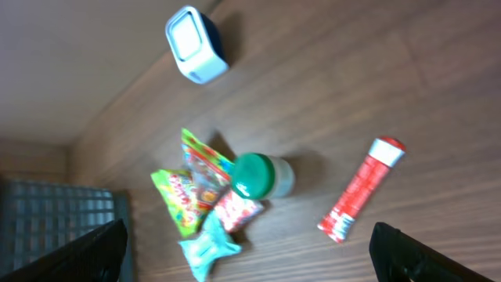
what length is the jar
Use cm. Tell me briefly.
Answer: Tip to tip, the jar measures about 9.7 cm.
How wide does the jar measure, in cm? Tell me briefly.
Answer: The true width of the jar is 5.9 cm.
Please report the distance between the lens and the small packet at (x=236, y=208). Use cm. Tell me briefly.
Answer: The depth of the small packet at (x=236, y=208) is 42.2 cm.
